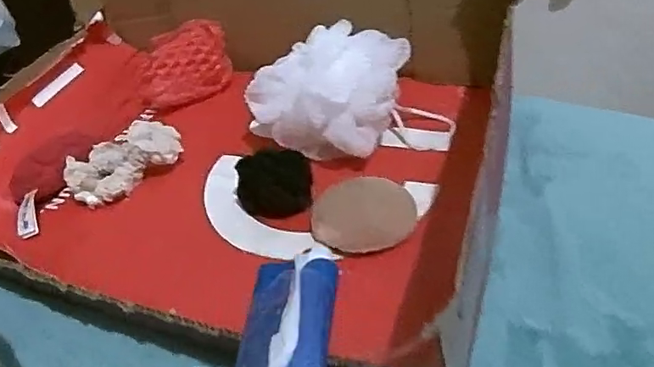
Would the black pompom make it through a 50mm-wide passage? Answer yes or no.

Yes.

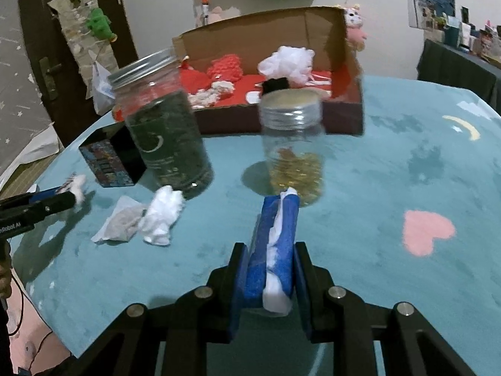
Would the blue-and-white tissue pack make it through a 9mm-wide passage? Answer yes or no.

No.

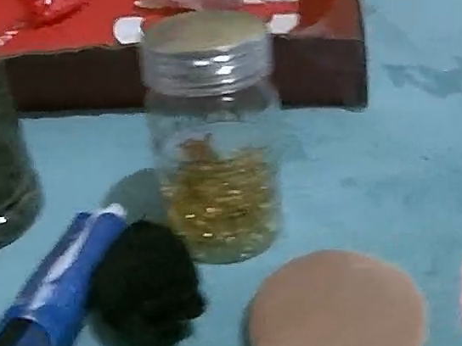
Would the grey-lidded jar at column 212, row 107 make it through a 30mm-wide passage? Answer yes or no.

No.

